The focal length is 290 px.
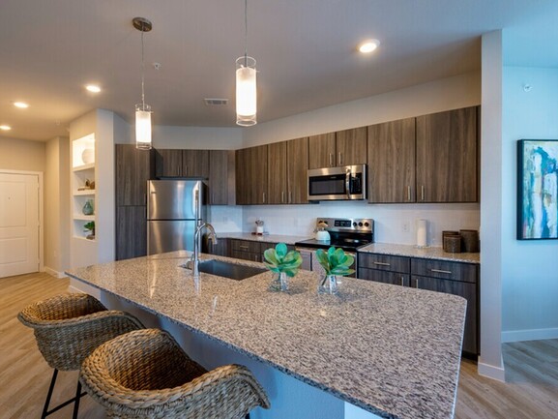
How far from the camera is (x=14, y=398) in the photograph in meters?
1.95

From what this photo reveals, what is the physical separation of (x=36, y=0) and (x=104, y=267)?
1.78 meters

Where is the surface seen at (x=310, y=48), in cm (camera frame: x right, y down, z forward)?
(26, -133, 240)

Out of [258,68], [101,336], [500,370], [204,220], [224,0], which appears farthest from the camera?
[204,220]

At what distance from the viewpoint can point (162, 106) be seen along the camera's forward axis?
3.71 meters

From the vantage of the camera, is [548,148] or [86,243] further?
[86,243]

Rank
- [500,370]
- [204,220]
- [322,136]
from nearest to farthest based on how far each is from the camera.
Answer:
[500,370], [322,136], [204,220]

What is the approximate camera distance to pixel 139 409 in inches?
29.3

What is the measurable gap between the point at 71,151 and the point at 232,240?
2877 millimetres

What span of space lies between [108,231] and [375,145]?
3.55 meters

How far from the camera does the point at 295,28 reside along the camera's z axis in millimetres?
2118

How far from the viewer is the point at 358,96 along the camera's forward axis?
3.51 metres

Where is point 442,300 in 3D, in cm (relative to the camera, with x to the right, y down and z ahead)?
(76, 43, 138)

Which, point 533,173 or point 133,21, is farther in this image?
point 533,173

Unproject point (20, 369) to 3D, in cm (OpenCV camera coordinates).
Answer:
(-214, 132, 230)

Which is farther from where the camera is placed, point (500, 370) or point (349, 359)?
point (500, 370)

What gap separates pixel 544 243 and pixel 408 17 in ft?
8.23

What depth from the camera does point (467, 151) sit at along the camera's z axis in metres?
2.68

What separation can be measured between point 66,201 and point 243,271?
4.91m

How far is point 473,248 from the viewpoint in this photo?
2.74 metres

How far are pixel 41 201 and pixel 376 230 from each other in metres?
6.31

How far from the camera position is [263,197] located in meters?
4.12

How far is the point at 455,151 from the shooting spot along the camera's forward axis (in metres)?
2.74
